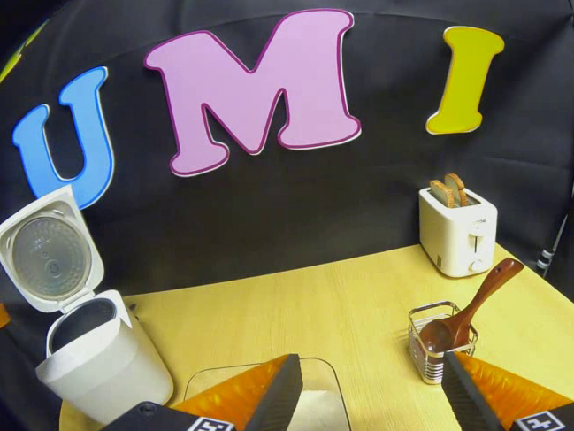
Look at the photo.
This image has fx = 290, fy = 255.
I'd like the distance from the camera to the surface at <470, 403>.
Answer:
I'd say 0.071 meters.
how far apart the surface at <427, 103> and the surface at <444, 280>
Answer:
Straight line: 0.432 meters.
Estimate how far from the lens the surface at <344, 171> is.
Answer:
Maybe 0.562 meters.
How far is the surface at <444, 280> from me, looking through this camera?
Answer:
The surface at <444, 280> sits about 0.524 meters away.
How far away from the viewer does the surface at <460, 196> sit?
Answer:
Approximately 0.534 meters.
From the camera's point of view, is the surface at <254, 376> or the surface at <129, 193> farther away?
Answer:
I'd go with the surface at <129, 193>.
Estimate the camera's range to the surface at <427, 103>.
Answer:
Looks like 0.489 meters.
